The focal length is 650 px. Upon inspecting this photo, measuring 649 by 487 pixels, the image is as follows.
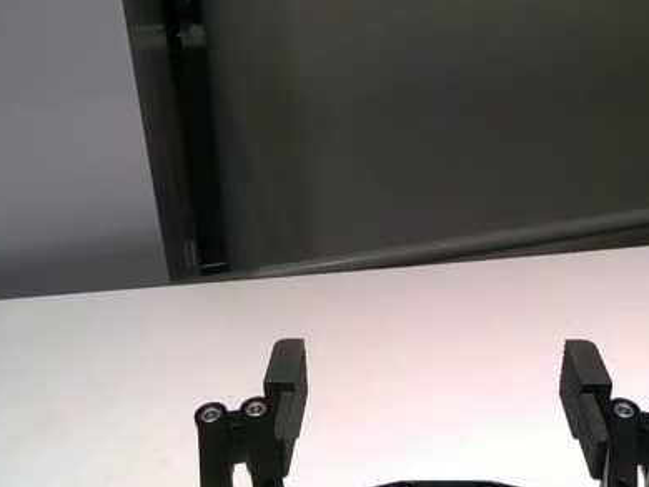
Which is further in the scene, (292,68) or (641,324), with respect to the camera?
(292,68)

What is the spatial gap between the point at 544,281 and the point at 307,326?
0.528ft

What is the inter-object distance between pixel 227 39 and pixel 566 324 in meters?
0.60

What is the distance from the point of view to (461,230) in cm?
95.9

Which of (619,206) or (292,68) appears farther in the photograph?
(619,206)

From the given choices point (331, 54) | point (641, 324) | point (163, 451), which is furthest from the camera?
point (331, 54)

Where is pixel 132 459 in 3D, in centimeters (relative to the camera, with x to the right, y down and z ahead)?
(-8.7, 9.8, 32.1)

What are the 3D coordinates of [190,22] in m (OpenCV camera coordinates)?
(-0.171, -0.284, 0.834)

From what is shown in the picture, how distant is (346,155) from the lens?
887 millimetres

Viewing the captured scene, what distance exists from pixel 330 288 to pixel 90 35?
9.17 inches

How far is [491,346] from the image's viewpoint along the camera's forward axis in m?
0.37

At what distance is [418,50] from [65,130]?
1.645 feet

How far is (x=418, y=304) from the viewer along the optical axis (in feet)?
1.37

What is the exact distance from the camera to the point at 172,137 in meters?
0.74

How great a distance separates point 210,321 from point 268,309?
0.04m

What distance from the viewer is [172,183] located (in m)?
0.66

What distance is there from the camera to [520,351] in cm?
36.3

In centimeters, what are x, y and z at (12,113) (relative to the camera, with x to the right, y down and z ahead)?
(-21.0, -8.9, 46.0)

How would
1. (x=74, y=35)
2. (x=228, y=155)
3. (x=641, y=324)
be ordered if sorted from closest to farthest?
(x=641, y=324) < (x=74, y=35) < (x=228, y=155)

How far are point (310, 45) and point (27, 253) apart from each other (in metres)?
0.45

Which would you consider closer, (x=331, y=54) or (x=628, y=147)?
(x=331, y=54)

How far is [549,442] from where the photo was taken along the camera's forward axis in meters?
0.30

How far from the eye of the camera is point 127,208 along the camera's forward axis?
0.50 metres
